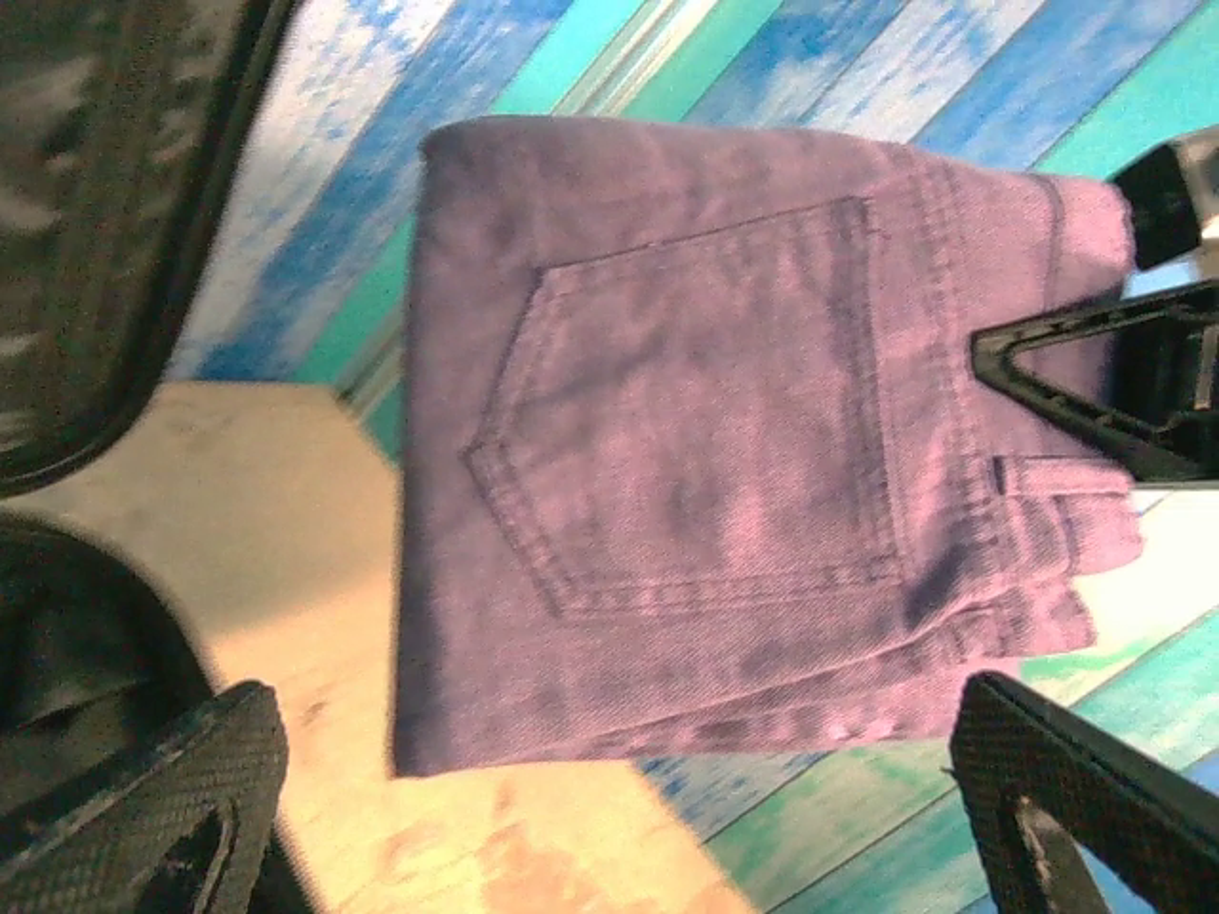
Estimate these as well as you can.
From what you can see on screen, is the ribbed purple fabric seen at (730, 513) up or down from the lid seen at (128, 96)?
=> down
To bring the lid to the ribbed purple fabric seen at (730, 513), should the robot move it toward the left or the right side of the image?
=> right
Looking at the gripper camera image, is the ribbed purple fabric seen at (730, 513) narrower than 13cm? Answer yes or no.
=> no
